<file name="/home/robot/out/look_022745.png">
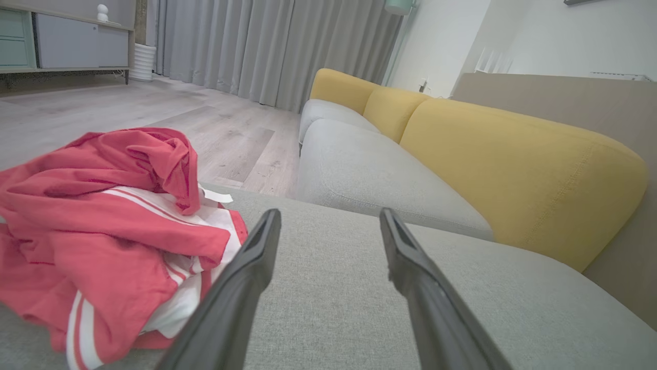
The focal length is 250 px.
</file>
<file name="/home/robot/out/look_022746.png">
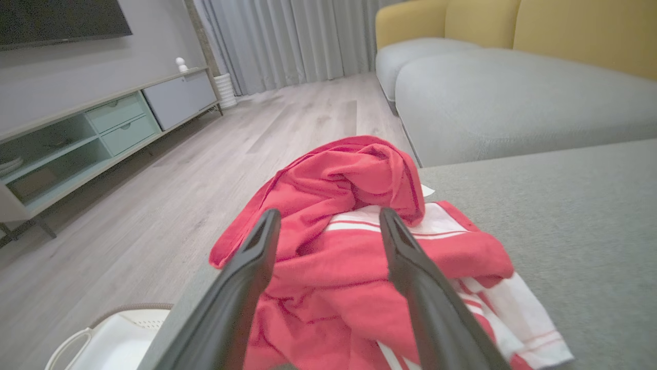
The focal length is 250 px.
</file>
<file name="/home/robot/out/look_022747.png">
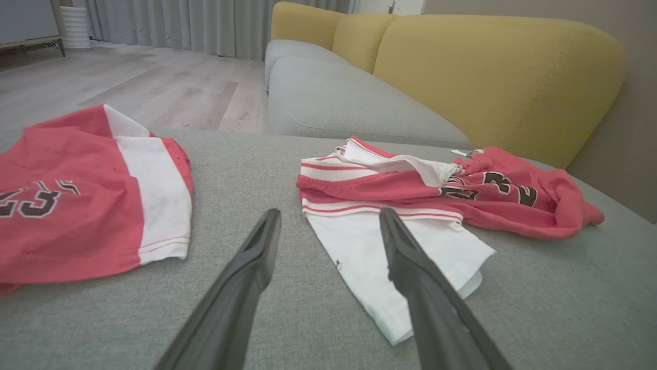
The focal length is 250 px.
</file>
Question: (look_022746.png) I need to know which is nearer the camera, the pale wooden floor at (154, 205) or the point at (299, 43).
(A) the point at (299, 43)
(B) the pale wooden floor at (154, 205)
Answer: (B)

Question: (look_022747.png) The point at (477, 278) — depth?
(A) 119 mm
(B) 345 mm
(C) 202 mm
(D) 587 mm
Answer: (C)

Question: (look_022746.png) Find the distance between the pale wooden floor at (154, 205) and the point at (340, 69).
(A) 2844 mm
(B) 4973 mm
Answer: (A)

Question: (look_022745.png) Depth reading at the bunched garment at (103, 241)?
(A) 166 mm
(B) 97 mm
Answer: (A)

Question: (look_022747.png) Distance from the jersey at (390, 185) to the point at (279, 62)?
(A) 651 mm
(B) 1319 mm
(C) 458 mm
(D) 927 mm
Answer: (B)

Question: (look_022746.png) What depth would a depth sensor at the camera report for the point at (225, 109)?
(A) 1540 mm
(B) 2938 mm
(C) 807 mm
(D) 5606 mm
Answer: (B)

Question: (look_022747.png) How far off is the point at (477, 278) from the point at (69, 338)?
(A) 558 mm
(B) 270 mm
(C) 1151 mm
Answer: (B)

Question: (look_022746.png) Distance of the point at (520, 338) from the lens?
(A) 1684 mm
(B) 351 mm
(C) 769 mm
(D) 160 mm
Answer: (D)

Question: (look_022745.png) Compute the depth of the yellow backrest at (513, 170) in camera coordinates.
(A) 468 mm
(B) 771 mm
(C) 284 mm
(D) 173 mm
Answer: (B)

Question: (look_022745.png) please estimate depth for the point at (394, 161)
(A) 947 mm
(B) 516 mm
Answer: (A)

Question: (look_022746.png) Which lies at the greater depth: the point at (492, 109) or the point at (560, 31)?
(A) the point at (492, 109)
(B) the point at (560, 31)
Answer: (B)

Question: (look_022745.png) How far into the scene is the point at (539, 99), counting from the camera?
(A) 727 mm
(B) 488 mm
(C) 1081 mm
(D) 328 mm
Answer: (C)

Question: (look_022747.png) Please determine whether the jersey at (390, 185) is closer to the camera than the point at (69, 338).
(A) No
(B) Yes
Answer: (A)

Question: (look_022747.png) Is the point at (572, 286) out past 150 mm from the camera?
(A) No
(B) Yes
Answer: (B)

